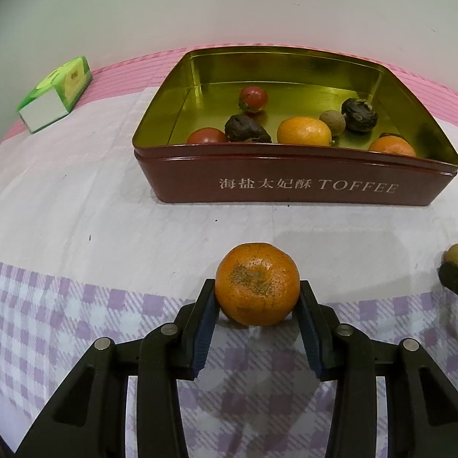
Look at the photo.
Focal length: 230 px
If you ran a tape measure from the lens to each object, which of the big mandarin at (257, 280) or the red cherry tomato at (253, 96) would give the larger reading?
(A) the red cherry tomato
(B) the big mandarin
A
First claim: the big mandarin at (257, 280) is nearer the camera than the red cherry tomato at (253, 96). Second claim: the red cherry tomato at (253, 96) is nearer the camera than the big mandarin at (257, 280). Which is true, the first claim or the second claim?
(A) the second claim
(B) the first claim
B
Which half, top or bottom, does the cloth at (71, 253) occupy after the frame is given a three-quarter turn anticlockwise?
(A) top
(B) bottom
A
